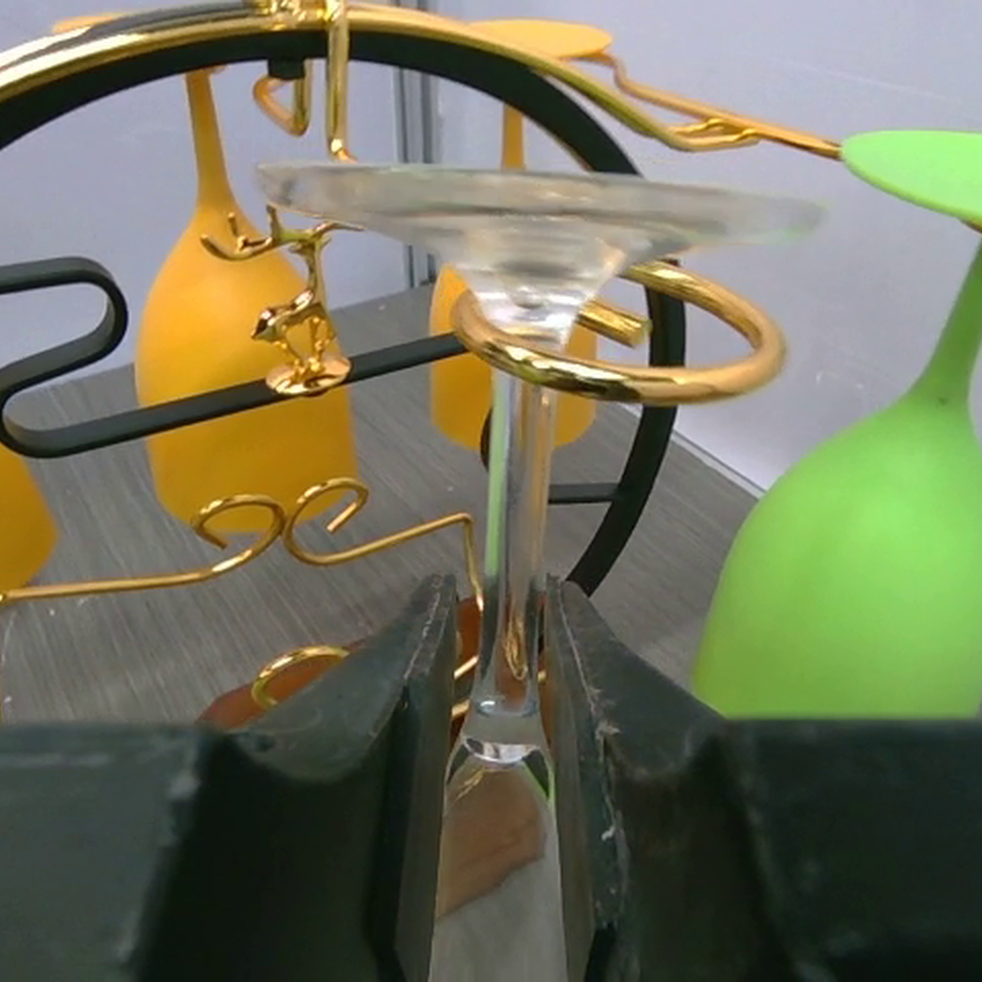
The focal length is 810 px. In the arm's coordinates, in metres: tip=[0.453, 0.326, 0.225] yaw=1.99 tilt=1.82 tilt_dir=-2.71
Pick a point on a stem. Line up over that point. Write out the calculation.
Stem: at (946, 377)
Going straight down, the gripper lands at: (498, 596)
Error right in the picture: about 0.105 m
Error up in the picture: about 0.061 m
Picture right, in the arm's axes = (cos(yaw), sin(yaw)) = (cos(1.99), sin(1.99)) = (-0.407, 0.913)
Picture up, in the arm's axes = (-sin(yaw), cos(yaw)) = (-0.913, -0.407)
Move = error right * picture right + error up * picture up = 0.105 * (-0.407, 0.913) + 0.061 * (-0.913, -0.407) = (-0.098, 0.071) m
New position = tip + move = (0.453, 0.326) + (-0.098, 0.071) = (0.355, 0.397) m
Length of the move = sqrt((-0.098)^2 + 0.071^2) = 0.121 m
Lined up before moving (within 0.02 m)? 0.121 >= 0.02, so no
